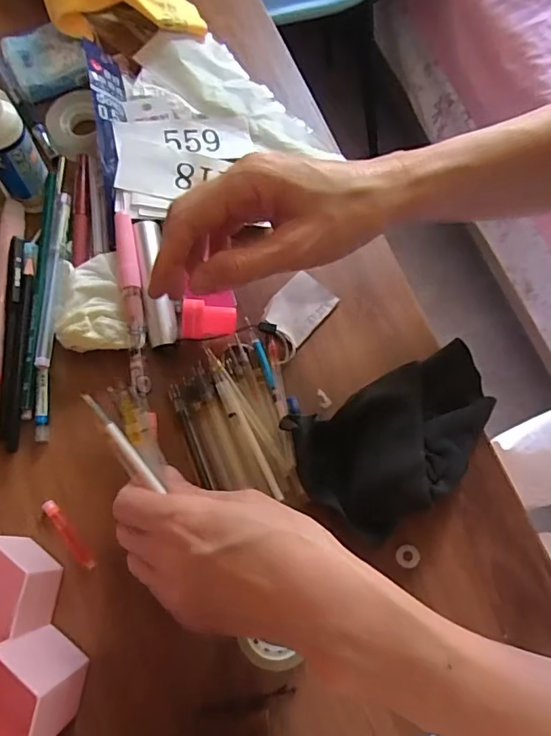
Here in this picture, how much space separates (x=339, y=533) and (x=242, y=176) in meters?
0.212

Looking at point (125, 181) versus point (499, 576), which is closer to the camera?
point (499, 576)

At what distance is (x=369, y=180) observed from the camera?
265mm

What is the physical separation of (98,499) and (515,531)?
0.891 ft

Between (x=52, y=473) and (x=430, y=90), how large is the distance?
51.24 inches

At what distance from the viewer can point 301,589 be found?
0.690ft

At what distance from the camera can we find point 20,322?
333 millimetres

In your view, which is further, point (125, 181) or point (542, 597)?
point (125, 181)

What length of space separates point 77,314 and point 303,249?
16.3 centimetres

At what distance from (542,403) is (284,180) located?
119.7 cm

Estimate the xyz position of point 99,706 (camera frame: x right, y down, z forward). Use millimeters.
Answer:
(-104, 200, 267)

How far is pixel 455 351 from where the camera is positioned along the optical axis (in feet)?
1.145

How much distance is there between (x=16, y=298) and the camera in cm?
33.6

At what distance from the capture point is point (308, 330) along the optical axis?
1.172ft

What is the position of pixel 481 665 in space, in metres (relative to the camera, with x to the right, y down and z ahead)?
(0.087, 0.126, 0.201)

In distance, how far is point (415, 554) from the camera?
1.008 ft

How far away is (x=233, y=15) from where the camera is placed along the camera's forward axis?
48.1cm

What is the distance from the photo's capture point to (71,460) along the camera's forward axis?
31.5 cm

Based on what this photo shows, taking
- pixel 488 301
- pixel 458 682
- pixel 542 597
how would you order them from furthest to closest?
pixel 488 301
pixel 542 597
pixel 458 682

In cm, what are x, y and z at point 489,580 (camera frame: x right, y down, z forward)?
(13.4, 13.4, 30.3)

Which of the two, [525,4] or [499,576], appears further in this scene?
[525,4]

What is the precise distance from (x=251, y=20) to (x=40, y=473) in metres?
0.436

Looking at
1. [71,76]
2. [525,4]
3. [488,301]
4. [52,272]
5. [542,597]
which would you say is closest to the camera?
[542,597]
